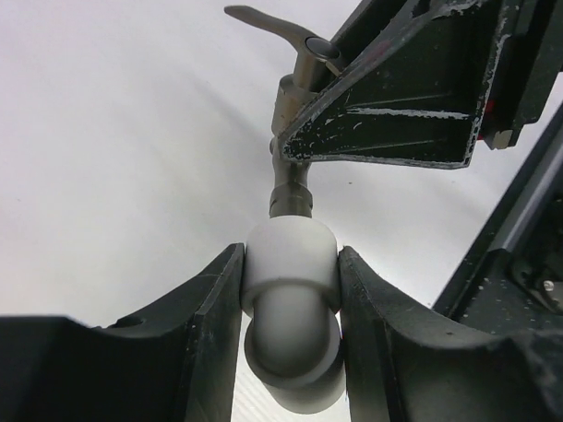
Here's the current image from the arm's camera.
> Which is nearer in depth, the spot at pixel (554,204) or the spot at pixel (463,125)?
the spot at pixel (463,125)
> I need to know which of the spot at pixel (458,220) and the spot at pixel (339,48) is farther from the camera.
the spot at pixel (458,220)
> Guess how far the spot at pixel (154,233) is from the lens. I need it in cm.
27.4 centimetres
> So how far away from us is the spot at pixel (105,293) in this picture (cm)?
25.7 centimetres
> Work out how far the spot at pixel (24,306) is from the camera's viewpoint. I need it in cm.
24.3 centimetres
